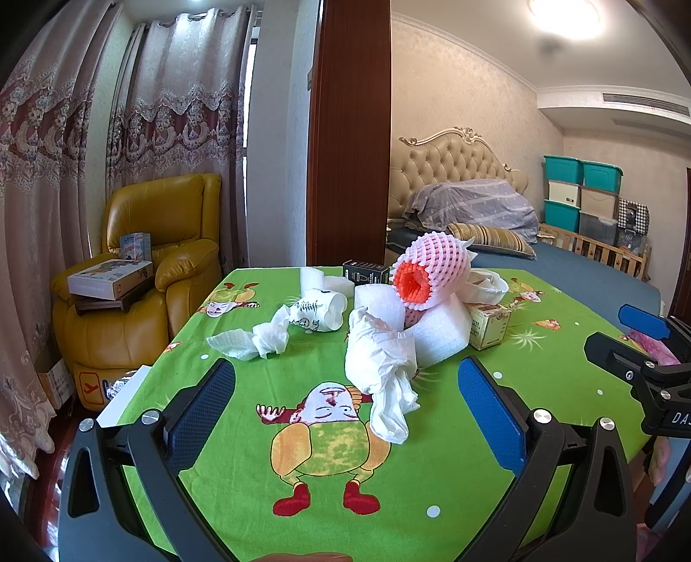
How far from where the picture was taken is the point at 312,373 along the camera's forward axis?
28.4 centimetres

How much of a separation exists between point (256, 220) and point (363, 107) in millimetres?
1028

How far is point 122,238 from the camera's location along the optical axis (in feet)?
3.470

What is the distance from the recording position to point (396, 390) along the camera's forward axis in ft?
0.708

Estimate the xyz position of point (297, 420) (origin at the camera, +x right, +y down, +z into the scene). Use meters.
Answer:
(-0.046, 0.124, 0.222)

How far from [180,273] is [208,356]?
2.522ft

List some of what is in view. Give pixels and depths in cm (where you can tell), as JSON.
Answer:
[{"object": "limp tissue", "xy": [385, 368], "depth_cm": 22.9}, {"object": "pink net sleeve", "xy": [428, 270]}, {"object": "green cloth", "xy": [432, 467], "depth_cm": 17.1}]

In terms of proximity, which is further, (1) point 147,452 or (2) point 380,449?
(2) point 380,449

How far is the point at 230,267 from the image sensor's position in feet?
5.790

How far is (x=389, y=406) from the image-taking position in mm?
205

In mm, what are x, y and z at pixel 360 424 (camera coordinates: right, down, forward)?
(11, 125, 218)

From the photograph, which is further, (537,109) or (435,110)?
(537,109)

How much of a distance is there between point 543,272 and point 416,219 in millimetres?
1057

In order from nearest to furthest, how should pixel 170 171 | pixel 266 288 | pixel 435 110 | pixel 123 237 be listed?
pixel 266 288, pixel 123 237, pixel 170 171, pixel 435 110

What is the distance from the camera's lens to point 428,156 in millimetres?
2068

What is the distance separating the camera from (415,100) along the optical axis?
196.5 cm

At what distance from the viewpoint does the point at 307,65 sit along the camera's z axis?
77.0 cm

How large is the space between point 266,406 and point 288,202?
57.69 inches
